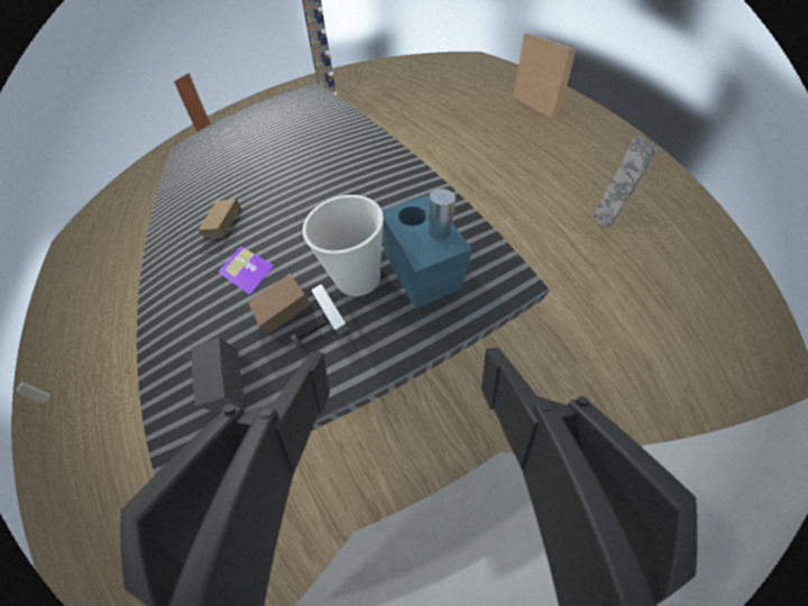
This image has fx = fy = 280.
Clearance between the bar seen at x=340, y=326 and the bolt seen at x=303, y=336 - 0.5 centimeters
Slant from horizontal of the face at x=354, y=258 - 83 deg
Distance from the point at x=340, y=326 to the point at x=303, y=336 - 4.7 centimeters
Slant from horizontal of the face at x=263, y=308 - 0 deg
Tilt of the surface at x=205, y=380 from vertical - 90 deg
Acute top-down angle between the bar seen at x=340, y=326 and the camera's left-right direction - 55 deg
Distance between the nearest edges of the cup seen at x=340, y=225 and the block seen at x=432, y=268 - 0.7 centimeters
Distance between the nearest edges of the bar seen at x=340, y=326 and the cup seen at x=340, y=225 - 1.4 centimeters
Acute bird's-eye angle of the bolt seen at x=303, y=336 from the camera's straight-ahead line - 61 deg
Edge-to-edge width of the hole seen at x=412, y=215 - 3.1 centimeters
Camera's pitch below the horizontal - 61 deg
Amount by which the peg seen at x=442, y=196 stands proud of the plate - 4.7 centimeters
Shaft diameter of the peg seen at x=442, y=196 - 2.3 centimeters
